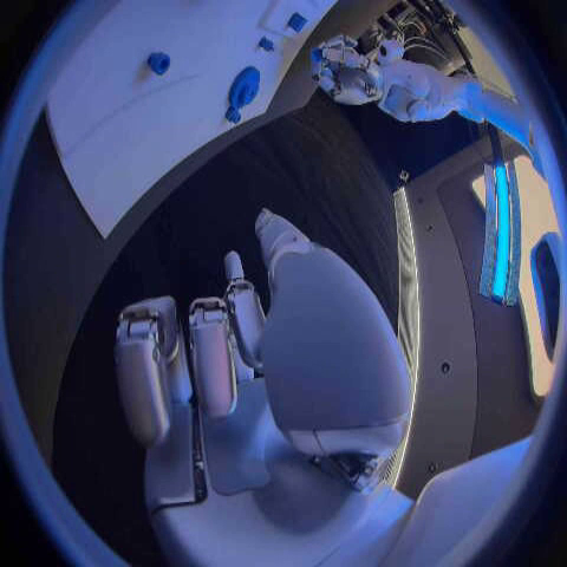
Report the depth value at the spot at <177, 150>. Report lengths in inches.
6.3
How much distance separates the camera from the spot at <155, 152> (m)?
0.125
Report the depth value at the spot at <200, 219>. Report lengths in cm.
26.2
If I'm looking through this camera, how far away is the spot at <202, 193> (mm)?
262
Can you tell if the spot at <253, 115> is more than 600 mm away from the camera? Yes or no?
no
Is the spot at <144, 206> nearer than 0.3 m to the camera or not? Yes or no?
yes
